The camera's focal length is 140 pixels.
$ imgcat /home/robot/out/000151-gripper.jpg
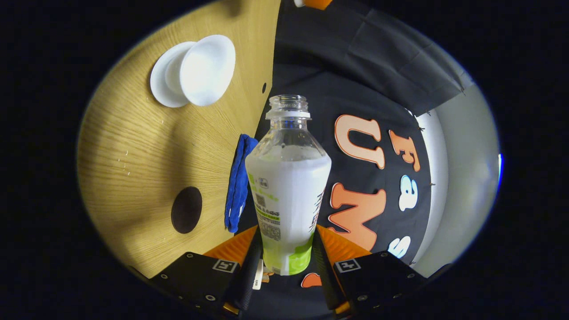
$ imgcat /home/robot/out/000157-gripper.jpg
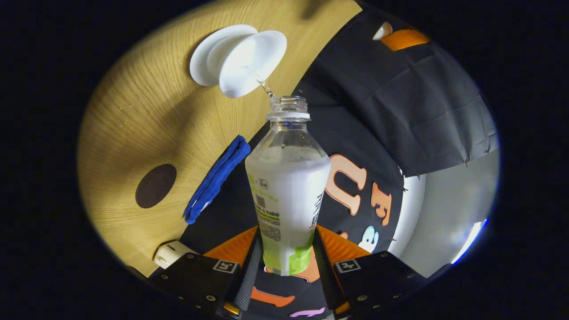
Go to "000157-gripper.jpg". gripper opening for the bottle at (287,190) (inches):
2
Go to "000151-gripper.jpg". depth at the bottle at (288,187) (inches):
3
